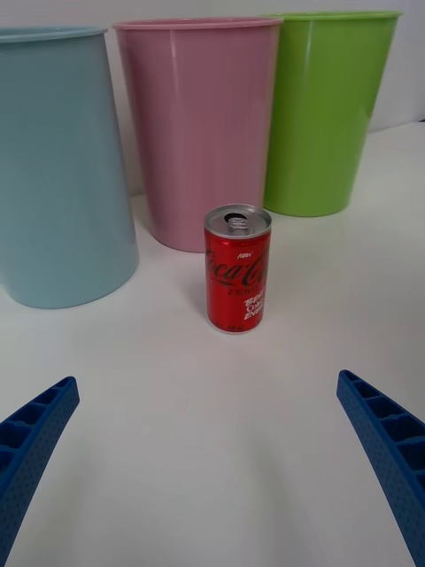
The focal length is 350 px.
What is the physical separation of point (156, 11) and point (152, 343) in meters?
0.405

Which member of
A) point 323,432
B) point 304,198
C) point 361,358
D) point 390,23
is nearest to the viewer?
point 323,432

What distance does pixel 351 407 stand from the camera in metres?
0.134

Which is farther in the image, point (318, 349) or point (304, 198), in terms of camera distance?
point (304, 198)

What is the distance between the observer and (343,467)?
211mm

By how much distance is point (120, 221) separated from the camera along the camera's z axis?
0.336m

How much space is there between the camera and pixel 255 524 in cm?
18.9

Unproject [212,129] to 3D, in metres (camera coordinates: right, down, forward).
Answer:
(0.002, -0.146, 0.324)

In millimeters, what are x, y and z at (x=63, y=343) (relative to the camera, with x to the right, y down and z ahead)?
(-131, 51, 308)

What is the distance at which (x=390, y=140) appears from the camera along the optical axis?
2.303ft

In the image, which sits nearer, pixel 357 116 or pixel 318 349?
pixel 318 349

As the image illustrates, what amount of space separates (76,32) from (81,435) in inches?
10.70

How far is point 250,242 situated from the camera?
0.251m

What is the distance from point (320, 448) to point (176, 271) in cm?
23.3

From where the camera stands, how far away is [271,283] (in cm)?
36.4

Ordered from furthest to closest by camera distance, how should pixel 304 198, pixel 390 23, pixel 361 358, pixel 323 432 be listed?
pixel 304 198 → pixel 390 23 → pixel 361 358 → pixel 323 432

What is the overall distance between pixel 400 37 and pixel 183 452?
2.595 ft

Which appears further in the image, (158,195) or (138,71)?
(158,195)

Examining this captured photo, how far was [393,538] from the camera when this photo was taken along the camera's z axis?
0.596ft

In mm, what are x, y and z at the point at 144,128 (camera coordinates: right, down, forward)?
(-66, -157, 345)

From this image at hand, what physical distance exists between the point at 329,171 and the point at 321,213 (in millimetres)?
60

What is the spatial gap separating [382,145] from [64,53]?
0.639 meters

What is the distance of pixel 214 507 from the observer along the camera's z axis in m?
0.197
